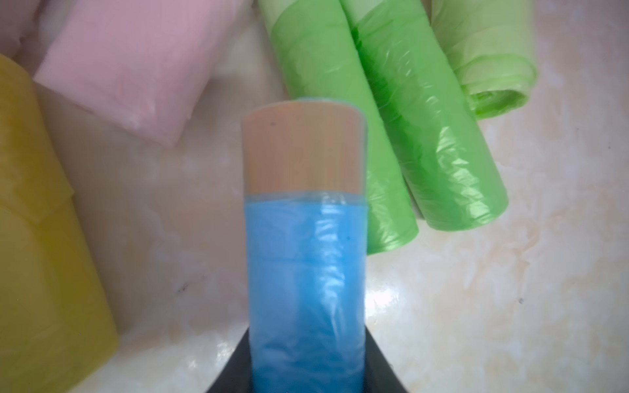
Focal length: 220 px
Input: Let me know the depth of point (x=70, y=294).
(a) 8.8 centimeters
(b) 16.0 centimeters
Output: a
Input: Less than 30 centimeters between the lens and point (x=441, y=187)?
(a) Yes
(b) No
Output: a
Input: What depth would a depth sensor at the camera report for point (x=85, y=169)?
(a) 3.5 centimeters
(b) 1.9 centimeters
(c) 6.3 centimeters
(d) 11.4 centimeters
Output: d
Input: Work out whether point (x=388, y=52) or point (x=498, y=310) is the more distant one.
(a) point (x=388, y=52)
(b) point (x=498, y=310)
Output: b
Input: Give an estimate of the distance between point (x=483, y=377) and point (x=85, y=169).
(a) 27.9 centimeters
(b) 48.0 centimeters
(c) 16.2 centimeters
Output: a
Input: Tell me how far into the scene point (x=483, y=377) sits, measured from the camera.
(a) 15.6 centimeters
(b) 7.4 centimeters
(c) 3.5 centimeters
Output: a
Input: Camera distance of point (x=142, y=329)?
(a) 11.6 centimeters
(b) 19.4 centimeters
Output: a
